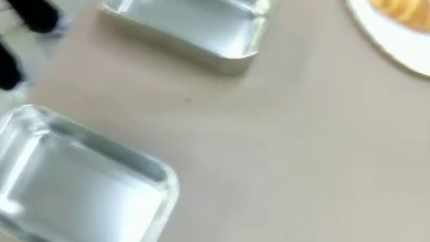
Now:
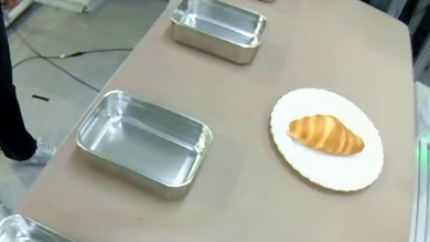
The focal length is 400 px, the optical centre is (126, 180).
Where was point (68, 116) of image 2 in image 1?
out of view
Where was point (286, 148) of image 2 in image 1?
[365, 16]
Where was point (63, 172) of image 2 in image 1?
[86, 43]
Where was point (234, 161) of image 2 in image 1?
[304, 28]
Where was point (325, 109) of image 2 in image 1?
out of view
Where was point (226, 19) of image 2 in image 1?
out of view
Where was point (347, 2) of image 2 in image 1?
out of view
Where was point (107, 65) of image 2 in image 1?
out of view
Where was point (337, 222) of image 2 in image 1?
[426, 114]
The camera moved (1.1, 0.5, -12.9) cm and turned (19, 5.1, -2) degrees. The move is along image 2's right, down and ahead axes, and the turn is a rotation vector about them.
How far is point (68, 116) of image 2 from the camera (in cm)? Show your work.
In image 1: out of view, so can't triangulate
Estimated depth: about 184.6 cm
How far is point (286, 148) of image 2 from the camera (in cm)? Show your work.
In image 1: (365, 16)
Lens distortion: too large to triangulate
Estimated depth: about 62.7 cm
